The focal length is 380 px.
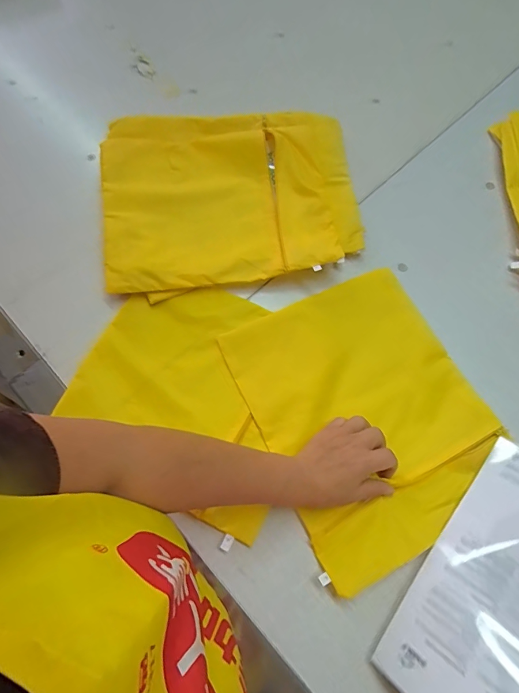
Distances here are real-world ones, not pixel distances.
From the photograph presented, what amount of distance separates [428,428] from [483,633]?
8.03 inches

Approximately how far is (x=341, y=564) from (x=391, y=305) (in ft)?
1.07

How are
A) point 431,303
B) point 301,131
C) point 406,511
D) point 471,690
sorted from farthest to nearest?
point 301,131
point 431,303
point 406,511
point 471,690

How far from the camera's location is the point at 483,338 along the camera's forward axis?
527 millimetres

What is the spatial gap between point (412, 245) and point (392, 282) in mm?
81

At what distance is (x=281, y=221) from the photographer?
1.818ft

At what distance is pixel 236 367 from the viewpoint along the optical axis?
0.50 metres

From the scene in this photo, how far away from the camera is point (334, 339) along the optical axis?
1.680 feet

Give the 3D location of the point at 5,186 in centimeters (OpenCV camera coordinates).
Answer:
(-51.7, -32.4, 77.8)

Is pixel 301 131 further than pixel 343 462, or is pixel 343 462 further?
pixel 301 131

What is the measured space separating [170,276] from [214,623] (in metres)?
0.39

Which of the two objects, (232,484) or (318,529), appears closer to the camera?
(232,484)

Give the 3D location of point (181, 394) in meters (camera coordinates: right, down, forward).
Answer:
(-0.099, 0.061, 0.487)

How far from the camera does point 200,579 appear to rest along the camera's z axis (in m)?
0.36

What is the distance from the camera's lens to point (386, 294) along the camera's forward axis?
531mm

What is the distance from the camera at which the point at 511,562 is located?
381mm

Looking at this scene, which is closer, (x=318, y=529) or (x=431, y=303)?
(x=318, y=529)

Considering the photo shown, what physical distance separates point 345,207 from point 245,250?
165 mm

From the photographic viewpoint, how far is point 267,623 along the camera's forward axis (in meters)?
0.40

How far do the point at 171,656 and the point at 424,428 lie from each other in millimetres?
371

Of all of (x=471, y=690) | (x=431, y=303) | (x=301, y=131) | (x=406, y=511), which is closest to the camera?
(x=471, y=690)

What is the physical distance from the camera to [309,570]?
41.9cm

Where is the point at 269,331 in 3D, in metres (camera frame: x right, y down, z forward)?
(0.013, -0.020, 0.509)
